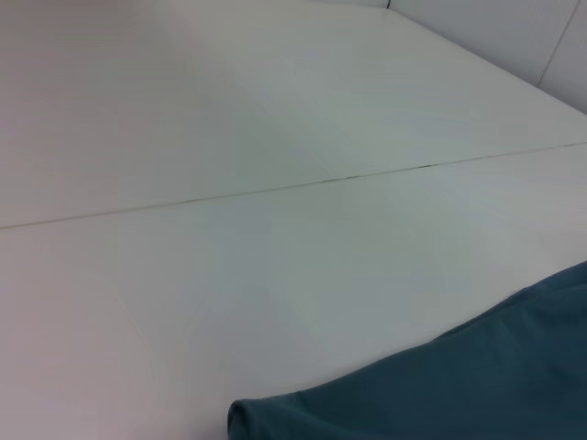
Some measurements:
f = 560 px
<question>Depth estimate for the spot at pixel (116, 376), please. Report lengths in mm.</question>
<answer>Around 309 mm</answer>
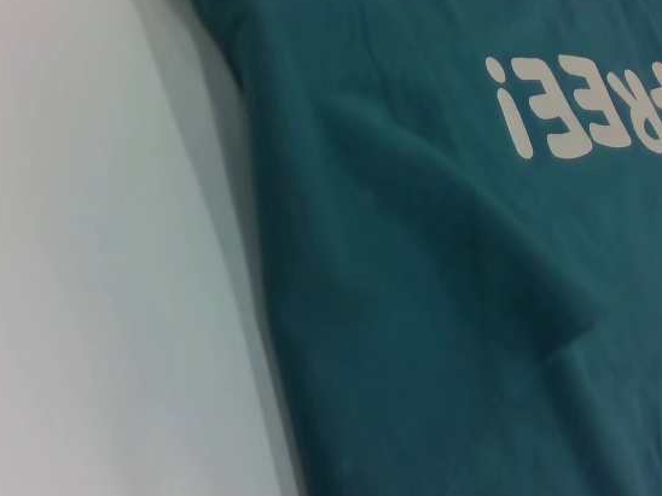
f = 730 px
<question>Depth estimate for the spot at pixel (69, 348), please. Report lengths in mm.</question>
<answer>Around 182 mm</answer>
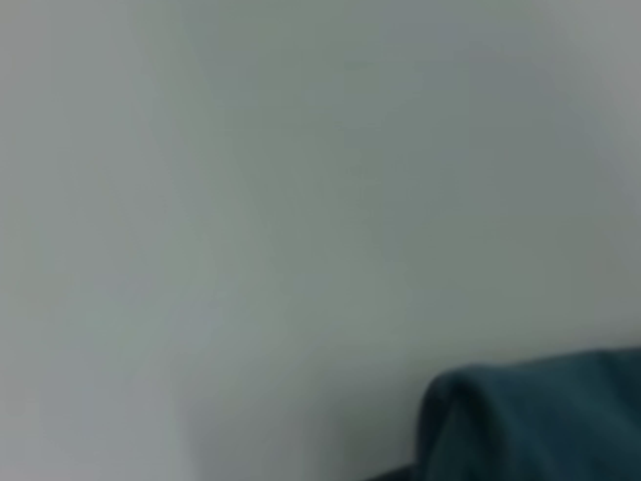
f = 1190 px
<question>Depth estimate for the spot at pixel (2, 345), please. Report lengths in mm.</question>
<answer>Around 231 mm</answer>
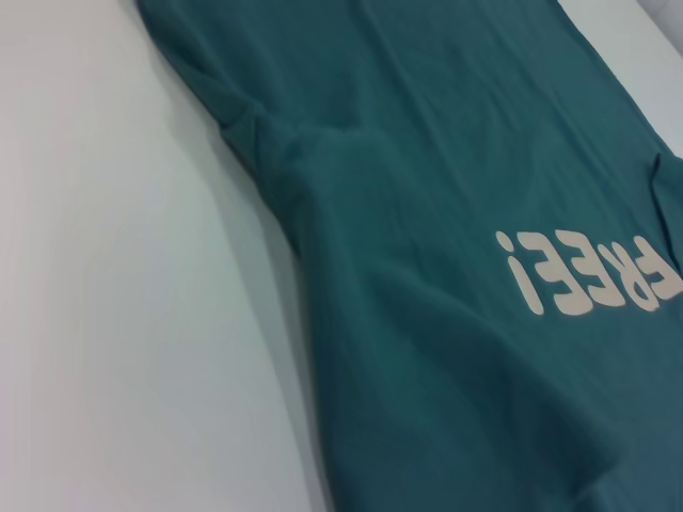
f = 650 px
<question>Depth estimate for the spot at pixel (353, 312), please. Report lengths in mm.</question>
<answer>Around 234 mm</answer>
